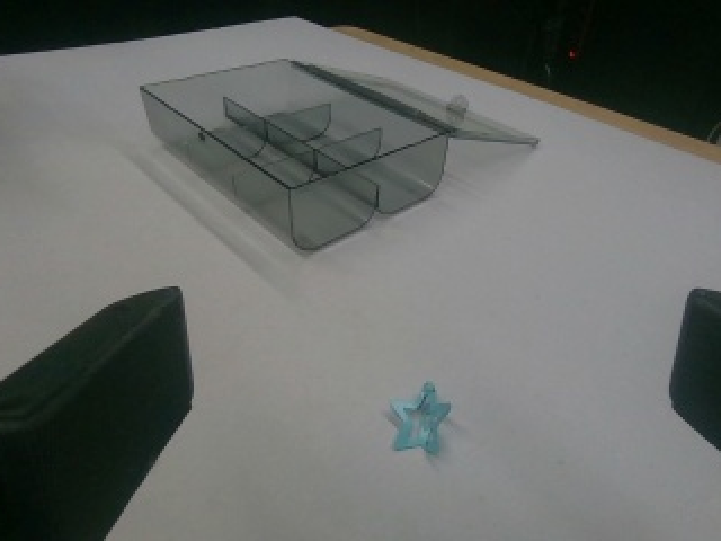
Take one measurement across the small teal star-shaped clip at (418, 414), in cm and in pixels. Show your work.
Physical size ≈ 2.3 cm
Endpoints: (415, 445), (422, 389)
Size in the image = √((422 − 415)² + (445 − 389)²) = 56 px
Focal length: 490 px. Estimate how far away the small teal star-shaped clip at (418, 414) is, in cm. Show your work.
Depth = focal length × physical size / size in the image = 490 × 2.3 / 56 = 20.1 cm
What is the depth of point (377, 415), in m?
0.197
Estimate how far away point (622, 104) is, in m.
1.881
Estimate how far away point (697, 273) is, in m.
0.286
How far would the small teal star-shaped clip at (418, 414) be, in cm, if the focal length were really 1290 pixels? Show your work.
Depth = focal length × physical size / size in the image = 1290 × 2.3 / 56 = 53.0 cm
